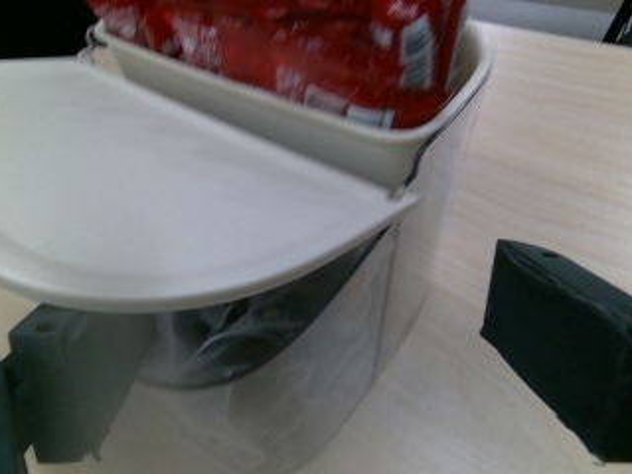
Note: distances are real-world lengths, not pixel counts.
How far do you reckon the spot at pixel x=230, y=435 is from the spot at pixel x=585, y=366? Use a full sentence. From the spot at pixel x=230, y=435 to the spot at pixel x=585, y=366 it is 102 mm.
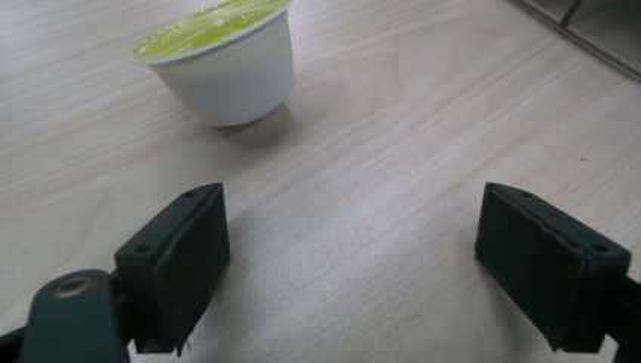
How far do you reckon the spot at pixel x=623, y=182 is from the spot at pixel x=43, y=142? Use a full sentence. From the spot at pixel x=623, y=182 to the spot at pixel x=43, y=142 it is 221 mm.
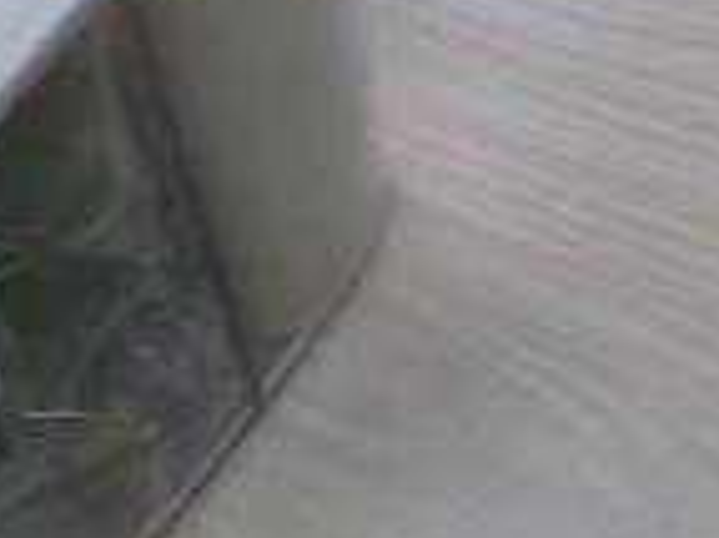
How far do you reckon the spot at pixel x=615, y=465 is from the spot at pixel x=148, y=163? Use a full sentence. From the spot at pixel x=615, y=465 to the spot at pixel x=148, y=163 it is 112 mm.
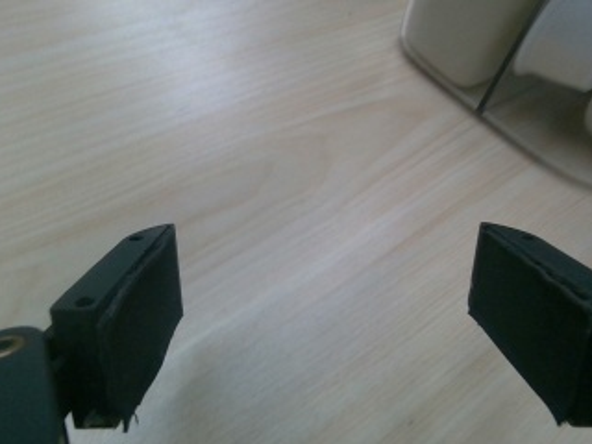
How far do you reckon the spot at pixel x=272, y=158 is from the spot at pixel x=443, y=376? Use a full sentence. From the spot at pixel x=272, y=158 to the spot at pixel x=443, y=376 it is 110 mm.
